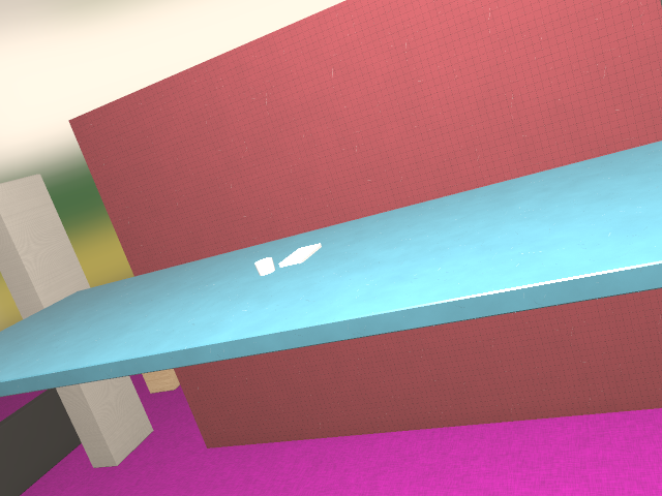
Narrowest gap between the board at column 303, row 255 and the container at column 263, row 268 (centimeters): 1 centimetre
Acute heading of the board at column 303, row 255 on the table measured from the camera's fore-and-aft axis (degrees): 27 deg
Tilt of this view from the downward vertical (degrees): 78 deg
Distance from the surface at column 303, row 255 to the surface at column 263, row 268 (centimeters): 8 centimetres
